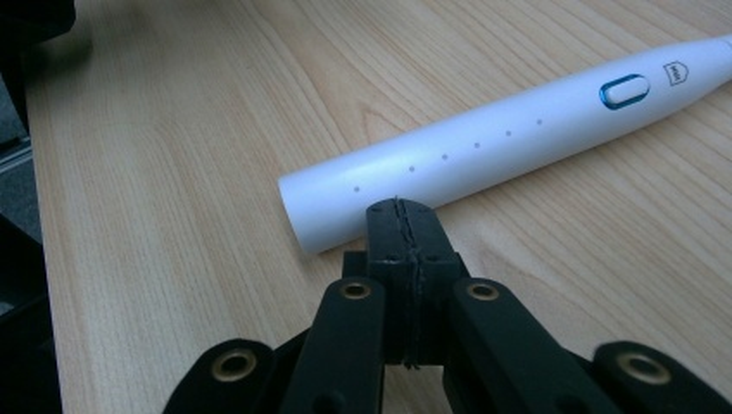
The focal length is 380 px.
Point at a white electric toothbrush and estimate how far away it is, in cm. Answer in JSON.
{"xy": [466, 152], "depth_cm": 10.8}
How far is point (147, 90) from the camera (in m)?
0.168
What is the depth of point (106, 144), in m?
0.155
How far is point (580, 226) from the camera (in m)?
0.115
